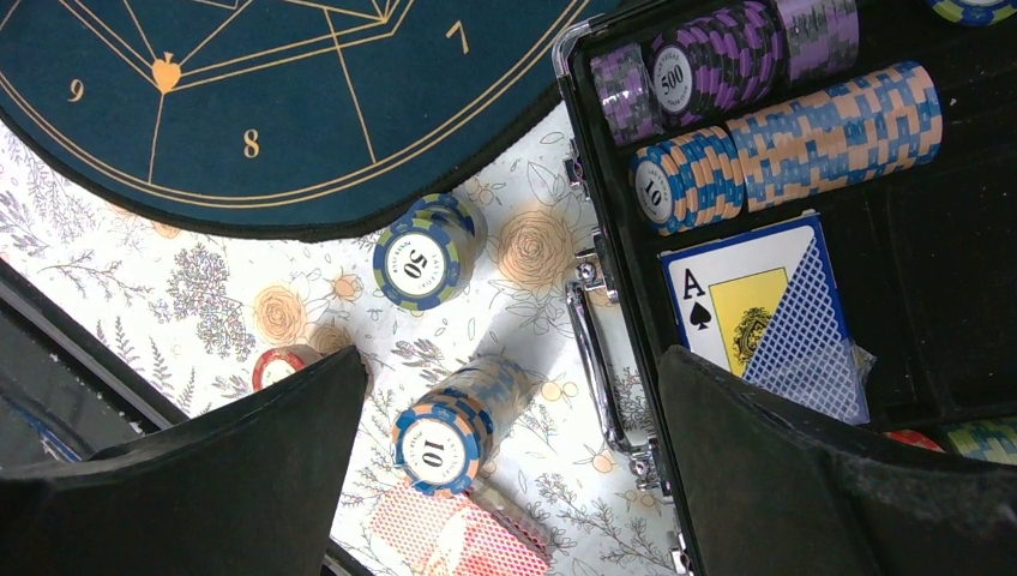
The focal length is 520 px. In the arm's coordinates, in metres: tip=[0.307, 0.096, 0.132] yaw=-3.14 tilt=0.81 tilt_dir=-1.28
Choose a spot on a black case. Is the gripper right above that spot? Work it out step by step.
Black case: pixel (920, 231)
Going straight down, the gripper lands at: (581, 304)
Offset right in the picture ≈ 0.142 m
Offset up in the picture ≈ 0.036 m
Picture right, in the arm's axes = (cos(yaw), sin(yaw)) = (cos(-3.14), sin(-3.14)) = (-1.000, -0.002)
Picture up, in the arm's axes = (-sin(yaw), cos(yaw)) = (0.002, -1.000)
Move = offset right × picture right + offset up × picture up = 0.142 × (-1.000, -0.002) + 0.036 × (0.002, -1.000) = (-0.142, -0.036) m
New position = tip + move = (0.307, 0.096) + (-0.142, -0.036) = (0.165, 0.060) m
Length of the move = √((-0.142)² + (-0.036)²) = 0.146 m
Lined up (within 0.02 m)? 0.146 ≥ 0.02, so no
